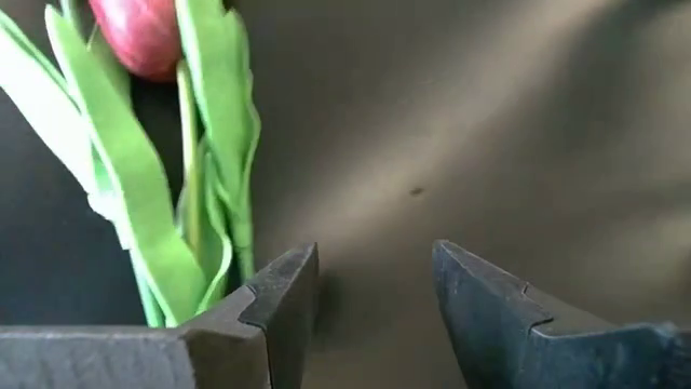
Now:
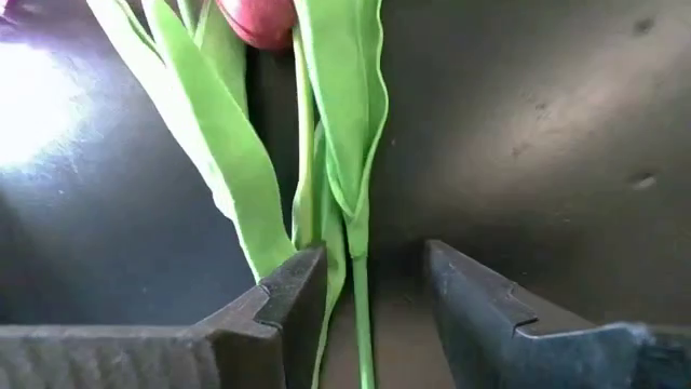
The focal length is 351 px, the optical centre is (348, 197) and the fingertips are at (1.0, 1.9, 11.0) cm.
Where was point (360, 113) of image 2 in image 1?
[238, 129]
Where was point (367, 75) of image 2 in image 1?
[243, 103]
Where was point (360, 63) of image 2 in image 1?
[237, 93]
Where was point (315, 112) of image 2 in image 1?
[199, 127]
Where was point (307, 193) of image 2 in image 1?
[192, 194]
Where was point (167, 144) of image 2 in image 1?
[32, 149]
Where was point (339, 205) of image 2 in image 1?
[224, 202]
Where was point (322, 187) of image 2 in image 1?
[205, 190]
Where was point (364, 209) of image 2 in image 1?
[247, 206]
